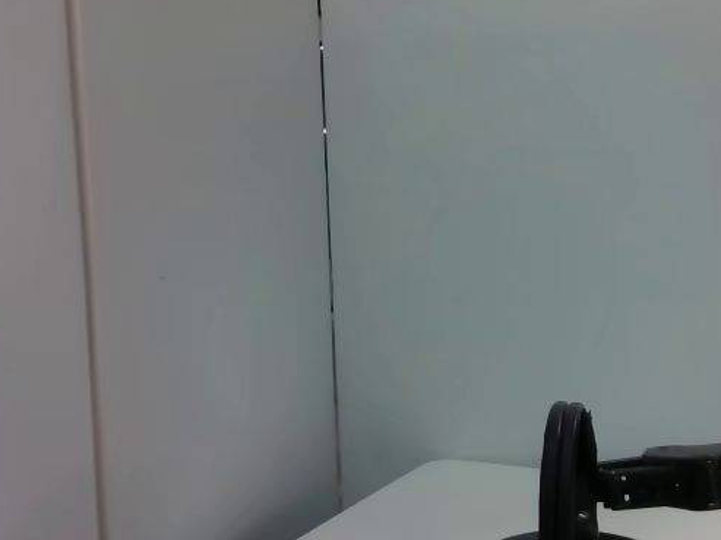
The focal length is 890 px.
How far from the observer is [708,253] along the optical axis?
2.494 feet

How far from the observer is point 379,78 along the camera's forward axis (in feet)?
2.802

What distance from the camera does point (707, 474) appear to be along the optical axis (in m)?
0.458

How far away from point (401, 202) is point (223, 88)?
0.234 metres

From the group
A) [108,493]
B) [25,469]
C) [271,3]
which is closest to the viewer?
[25,469]

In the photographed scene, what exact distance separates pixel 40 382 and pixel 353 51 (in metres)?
0.481

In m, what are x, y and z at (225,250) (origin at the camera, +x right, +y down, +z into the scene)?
(-0.104, -0.015, 0.692)

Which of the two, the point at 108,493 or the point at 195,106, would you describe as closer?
the point at 108,493

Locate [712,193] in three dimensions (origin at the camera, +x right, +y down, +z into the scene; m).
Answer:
(0.300, -0.065, 0.754)

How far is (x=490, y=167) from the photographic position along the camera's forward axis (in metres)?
0.824

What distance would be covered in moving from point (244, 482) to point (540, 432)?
0.292 meters

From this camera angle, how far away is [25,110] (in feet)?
1.630

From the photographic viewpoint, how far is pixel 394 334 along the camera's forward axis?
0.877 meters

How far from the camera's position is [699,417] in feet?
2.559

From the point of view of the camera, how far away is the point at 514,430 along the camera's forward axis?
850 millimetres

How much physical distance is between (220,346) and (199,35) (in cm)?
23.0

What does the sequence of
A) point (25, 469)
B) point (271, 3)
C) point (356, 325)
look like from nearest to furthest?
point (25, 469), point (271, 3), point (356, 325)

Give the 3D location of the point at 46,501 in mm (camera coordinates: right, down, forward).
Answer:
(-175, 129, 506)

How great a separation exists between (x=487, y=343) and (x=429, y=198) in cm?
15.0

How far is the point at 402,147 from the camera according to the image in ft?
2.798

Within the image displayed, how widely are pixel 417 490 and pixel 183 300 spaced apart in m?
0.294

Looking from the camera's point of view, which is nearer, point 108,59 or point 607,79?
point 108,59
